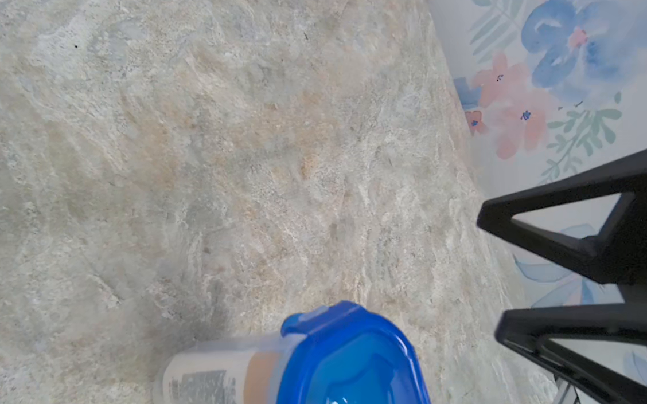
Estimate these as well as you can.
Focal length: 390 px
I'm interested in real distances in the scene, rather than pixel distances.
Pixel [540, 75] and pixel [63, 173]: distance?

64.2 centimetres

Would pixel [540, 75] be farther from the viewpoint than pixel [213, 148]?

yes

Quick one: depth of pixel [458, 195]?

57.6 centimetres

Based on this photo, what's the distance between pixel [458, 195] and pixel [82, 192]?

48.2 centimetres

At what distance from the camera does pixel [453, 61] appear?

70.8 centimetres

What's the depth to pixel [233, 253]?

28.9 centimetres

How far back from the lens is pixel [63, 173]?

21.6 centimetres

